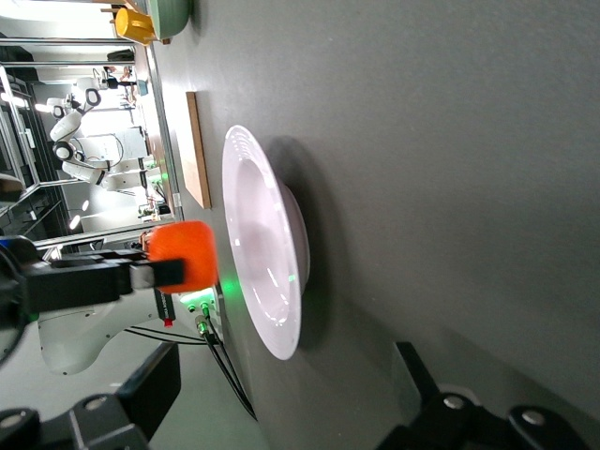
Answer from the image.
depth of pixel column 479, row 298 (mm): 148
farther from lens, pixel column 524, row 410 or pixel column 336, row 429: pixel column 336, row 429
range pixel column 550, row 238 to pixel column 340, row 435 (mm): 271
